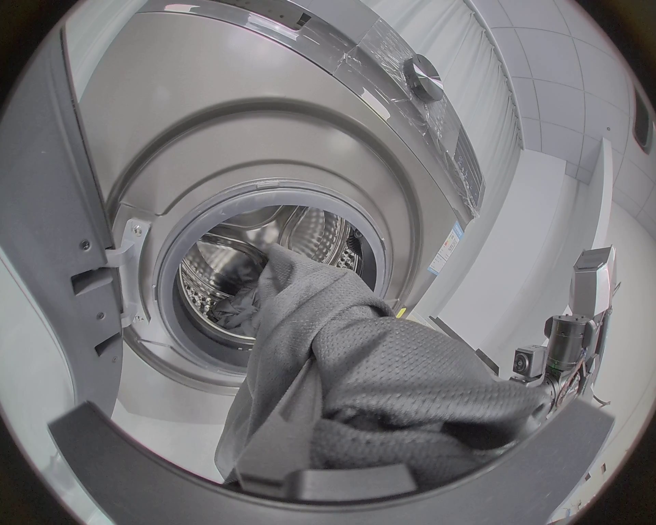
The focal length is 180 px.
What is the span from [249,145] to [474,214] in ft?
1.32

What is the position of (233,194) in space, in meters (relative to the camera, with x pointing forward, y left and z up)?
(0.135, 0.081, 0.057)

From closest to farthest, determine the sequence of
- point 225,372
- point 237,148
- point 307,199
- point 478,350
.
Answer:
point 237,148, point 307,199, point 225,372, point 478,350

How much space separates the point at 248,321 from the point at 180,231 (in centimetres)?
32.5

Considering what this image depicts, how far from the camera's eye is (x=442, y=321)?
210.8 centimetres

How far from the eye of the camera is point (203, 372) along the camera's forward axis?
0.23m

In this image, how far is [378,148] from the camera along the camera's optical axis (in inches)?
6.52

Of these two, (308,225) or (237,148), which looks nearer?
(237,148)

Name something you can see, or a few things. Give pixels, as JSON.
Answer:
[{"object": "cloth", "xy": [382, 362]}]

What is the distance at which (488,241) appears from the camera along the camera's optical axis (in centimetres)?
178.9

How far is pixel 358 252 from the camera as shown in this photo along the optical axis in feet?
0.98

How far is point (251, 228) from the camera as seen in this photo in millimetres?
427

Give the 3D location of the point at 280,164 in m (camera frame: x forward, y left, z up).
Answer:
(0.145, 0.043, 0.088)

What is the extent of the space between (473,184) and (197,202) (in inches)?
16.07

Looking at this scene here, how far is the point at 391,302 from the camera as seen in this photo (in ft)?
1.08

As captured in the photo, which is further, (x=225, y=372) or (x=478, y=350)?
(x=478, y=350)

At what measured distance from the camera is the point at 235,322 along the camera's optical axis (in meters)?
0.39

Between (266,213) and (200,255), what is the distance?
22.2cm
